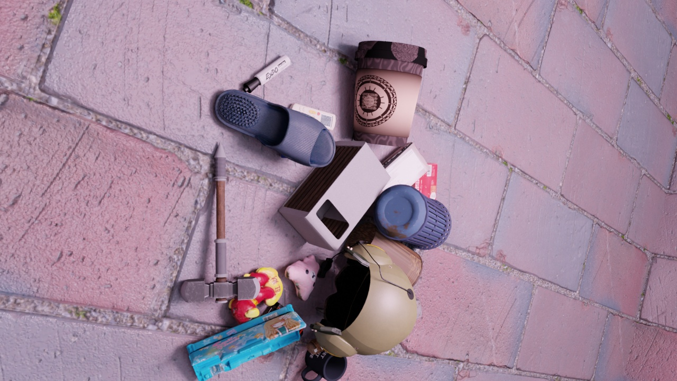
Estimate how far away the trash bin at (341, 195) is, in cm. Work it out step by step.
Edges: (373, 153), (302, 237)
Actual size across the line of sight ≈ 25.4 cm
Apparent size = sqrt((373 - 302)^2 + (237 - 153)^2) = 110 px
Focal length ≈ 490 px
Distance from the camera = focal length * actual size / apparent size = 490 * 25.4 / 110 = 113.1 cm
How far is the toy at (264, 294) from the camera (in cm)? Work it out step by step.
Edges: (228, 307), (281, 280)
Actual size across the line of sight ≈ 12.9 cm
Apparent size = sqrt((281 - 228)^2 + (307 - 280)^2) = 59 px
Distance from the camera = focal length * actual size / apparent size = 490 * 12.9 / 59 = 107.1 cm
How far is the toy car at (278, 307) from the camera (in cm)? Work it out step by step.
Edges: (266, 309), (303, 332)
Actual size across the line of sight ≈ 10.1 cm
Apparent size = sqrt((303 - 266)^2 + (332 - 309)^2) = 44 px
Distance from the camera = focal length * actual size / apparent size = 490 * 10.1 / 44 = 112.5 cm
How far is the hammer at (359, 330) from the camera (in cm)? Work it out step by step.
Edges: (310, 325), (418, 317)
Actual size across the line of sight ≈ 27.1 cm
Apparent size = sqrt((418 - 310)^2 + (325 - 317)^2) = 108 px
Distance from the camera = focal length * actual size / apparent size = 490 * 27.1 / 108 = 123.0 cm
